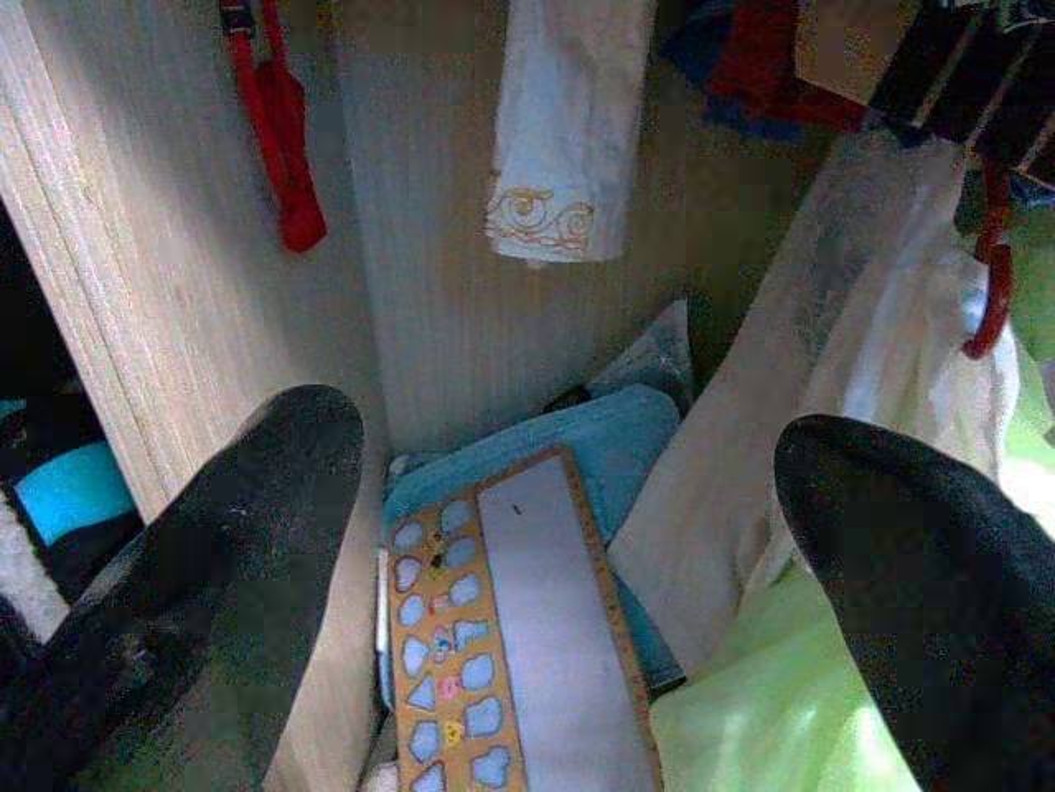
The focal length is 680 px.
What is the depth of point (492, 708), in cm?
54.8
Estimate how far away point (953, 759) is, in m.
0.067
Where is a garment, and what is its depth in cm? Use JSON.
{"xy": [572, 75], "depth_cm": 34.6}
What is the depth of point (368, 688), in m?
0.615
